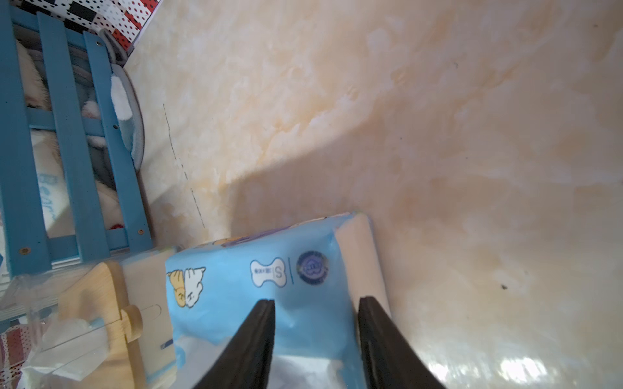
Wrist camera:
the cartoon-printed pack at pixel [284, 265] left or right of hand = Left
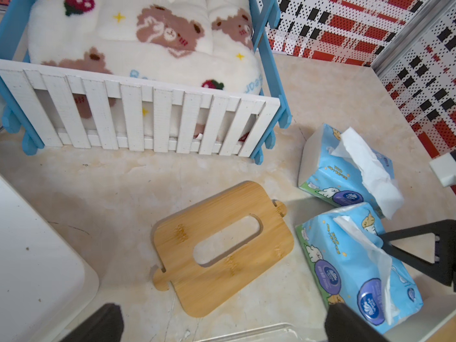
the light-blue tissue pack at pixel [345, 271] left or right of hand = Right
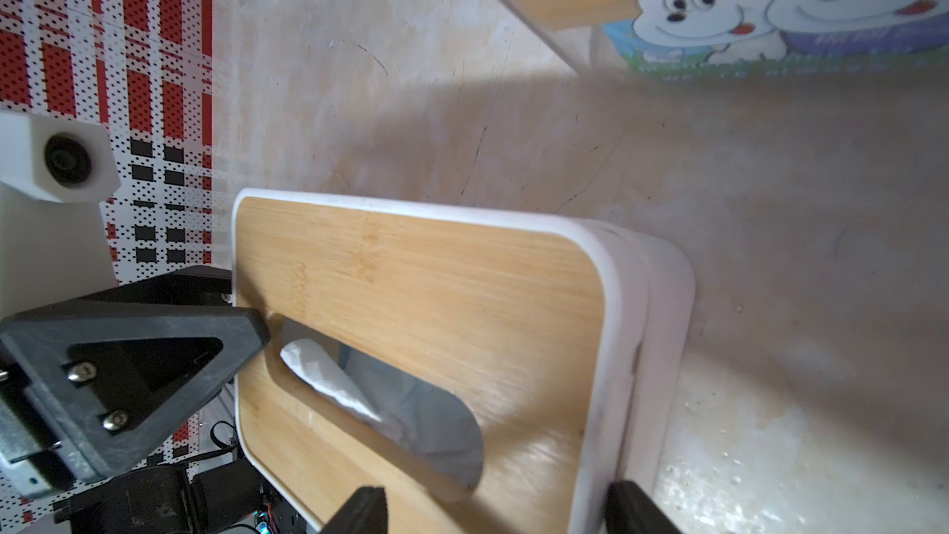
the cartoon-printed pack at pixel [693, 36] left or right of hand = Right
